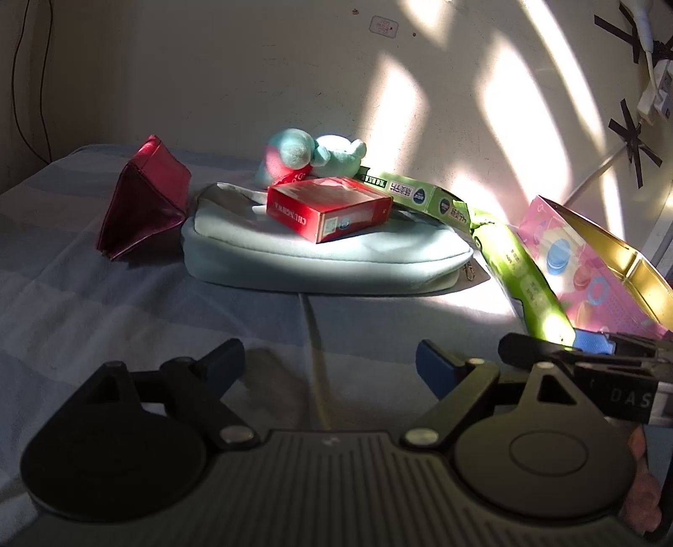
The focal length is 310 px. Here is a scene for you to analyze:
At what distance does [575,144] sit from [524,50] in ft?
0.598

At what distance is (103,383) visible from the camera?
74 millimetres

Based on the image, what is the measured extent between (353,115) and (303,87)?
75mm

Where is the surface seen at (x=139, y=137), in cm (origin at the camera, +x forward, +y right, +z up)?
(37.2, -28.0, 19.7)

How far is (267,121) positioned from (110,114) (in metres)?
0.251

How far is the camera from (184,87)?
33.7 cm

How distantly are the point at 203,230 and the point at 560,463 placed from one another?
18.5cm

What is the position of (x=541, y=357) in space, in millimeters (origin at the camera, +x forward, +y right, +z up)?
(132, 111, -45)

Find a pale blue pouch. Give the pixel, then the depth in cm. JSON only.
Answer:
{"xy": [320, 252], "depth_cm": 19.2}

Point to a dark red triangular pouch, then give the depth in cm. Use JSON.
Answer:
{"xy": [142, 198], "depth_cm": 16.3}

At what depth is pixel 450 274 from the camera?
0.775 ft

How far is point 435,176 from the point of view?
422 mm

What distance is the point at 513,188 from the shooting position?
425 millimetres

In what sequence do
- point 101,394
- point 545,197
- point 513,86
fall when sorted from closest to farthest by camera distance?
point 101,394, point 513,86, point 545,197

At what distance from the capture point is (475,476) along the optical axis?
0.045 m

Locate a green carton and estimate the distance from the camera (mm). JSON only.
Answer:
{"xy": [420, 198], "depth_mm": 260}

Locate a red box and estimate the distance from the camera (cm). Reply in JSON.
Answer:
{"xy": [327, 208], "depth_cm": 20.4}

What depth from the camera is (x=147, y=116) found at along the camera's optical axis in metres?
0.356

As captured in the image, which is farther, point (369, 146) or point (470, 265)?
point (369, 146)

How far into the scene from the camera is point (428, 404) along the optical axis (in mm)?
155

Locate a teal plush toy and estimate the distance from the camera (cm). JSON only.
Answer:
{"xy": [316, 153], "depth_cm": 28.5}

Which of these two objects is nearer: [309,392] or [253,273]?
[309,392]
